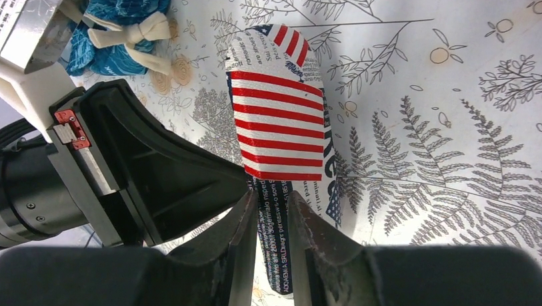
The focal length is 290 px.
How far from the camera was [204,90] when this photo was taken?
0.272 metres

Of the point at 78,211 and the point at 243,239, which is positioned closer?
the point at 243,239

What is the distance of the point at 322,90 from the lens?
0.160m

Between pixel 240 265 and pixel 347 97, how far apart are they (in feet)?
0.460

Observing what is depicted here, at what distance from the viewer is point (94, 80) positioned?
16.57 inches

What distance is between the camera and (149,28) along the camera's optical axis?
0.862ft

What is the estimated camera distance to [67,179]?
143 millimetres

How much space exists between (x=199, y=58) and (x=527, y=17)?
0.748 feet

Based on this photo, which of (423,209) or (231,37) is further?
(231,37)

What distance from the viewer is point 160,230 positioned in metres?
0.183

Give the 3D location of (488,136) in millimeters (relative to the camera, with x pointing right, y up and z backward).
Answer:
(110, 9, -144)

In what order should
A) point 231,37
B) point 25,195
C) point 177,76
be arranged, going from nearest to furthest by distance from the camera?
1. point 25,195
2. point 231,37
3. point 177,76

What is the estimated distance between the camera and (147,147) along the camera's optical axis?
167 millimetres

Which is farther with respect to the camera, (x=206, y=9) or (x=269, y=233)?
(x=206, y=9)

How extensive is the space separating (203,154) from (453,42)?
0.519ft

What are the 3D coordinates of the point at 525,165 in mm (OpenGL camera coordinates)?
(124, -6, -137)

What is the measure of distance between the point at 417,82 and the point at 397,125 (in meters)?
0.027

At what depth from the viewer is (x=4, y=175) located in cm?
15.2

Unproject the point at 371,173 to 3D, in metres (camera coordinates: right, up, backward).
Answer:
(0.066, -0.014, -0.189)

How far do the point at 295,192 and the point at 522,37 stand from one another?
0.403 ft

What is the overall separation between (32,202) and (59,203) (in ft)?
0.041

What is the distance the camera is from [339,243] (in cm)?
7.7

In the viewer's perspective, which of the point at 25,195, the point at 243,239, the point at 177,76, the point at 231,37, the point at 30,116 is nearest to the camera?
the point at 243,239
